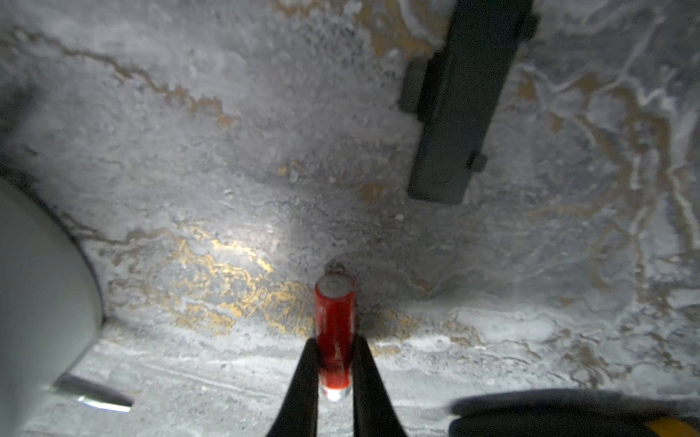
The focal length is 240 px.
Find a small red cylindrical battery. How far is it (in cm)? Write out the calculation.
Pixel: (336, 310)
Endpoints: (335, 271), (336, 401)
Size in pixels = sqrt((336 - 335)^2 + (401 - 271)^2) = 130 px
Real size: about 4.8 cm
Distance from the camera = focal length * real size / size in pixels = 240 * 4.8 / 130 = 8.9 cm
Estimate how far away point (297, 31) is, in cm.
6.2
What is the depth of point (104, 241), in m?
0.085
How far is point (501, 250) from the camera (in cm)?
8.5
